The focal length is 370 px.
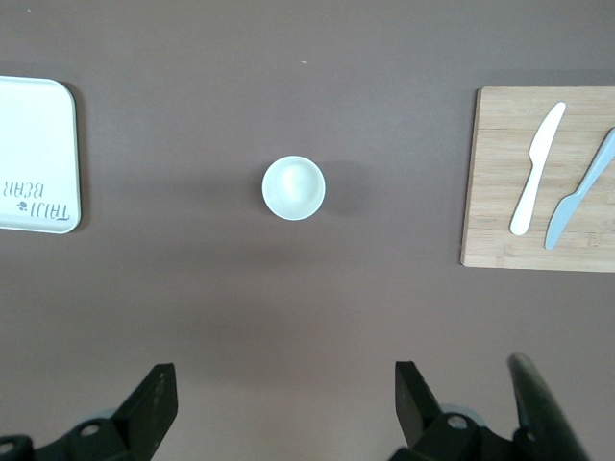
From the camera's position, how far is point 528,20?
0.46 m

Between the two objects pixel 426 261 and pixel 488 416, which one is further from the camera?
pixel 488 416

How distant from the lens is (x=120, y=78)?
1.678 ft

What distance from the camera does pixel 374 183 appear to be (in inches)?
20.34

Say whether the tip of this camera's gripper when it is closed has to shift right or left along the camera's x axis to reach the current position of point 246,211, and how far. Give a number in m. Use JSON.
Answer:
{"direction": "left", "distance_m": 0.081}

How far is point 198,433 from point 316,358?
251mm

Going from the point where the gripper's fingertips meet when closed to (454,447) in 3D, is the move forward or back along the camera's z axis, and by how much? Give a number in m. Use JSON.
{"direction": "back", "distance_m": 0.071}

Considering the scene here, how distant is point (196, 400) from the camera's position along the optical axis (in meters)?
0.61

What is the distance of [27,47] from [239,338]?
1.683 feet

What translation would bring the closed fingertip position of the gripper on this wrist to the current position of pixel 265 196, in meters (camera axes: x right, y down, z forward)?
(-0.043, -0.103, 0.290)

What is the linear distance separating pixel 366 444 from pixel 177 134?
0.57 meters

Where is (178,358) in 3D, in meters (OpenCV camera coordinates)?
(-0.213, 0.205, 0.598)

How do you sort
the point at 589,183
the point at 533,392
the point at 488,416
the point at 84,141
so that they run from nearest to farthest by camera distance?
the point at 533,392
the point at 589,183
the point at 84,141
the point at 488,416

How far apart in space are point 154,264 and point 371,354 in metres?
0.36

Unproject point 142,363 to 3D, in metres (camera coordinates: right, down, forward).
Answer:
(-0.274, 0.215, 0.605)

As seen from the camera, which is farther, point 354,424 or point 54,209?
point 354,424

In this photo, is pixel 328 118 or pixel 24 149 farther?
pixel 24 149

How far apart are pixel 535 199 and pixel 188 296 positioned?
51.4cm

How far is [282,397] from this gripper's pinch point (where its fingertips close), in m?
0.48

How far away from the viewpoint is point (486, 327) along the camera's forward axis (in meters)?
0.55

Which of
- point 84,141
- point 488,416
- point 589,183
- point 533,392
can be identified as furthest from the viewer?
point 488,416

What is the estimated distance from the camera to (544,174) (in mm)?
484

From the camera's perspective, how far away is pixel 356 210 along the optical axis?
526 mm

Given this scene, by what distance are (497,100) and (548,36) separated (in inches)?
3.87

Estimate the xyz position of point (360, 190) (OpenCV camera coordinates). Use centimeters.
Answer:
(7.1, -5.8, 52.0)

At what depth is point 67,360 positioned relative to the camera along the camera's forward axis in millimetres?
615

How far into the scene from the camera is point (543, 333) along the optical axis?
54.4 centimetres
